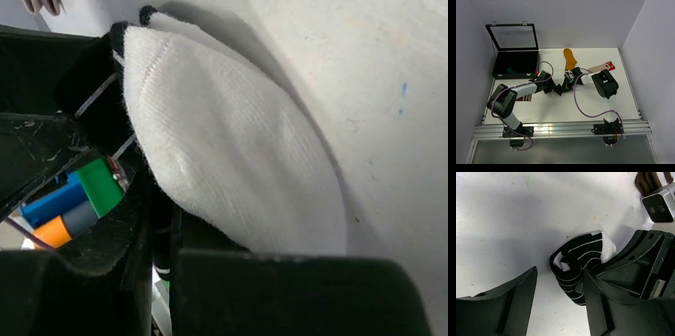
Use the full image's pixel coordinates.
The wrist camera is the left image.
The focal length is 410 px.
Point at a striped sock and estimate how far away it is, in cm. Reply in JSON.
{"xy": [227, 158], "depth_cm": 8.1}
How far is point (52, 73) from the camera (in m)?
0.18
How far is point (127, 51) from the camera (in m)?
0.09
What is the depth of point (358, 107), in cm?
6.2
